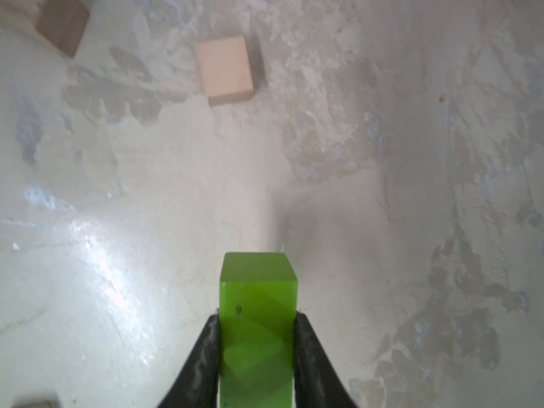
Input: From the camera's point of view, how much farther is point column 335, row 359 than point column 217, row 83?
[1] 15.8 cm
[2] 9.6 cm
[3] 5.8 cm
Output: 3
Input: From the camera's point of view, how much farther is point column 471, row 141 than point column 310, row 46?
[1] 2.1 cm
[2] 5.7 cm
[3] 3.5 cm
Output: 3
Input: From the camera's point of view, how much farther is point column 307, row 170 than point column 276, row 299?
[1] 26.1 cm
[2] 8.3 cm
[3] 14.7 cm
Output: 2
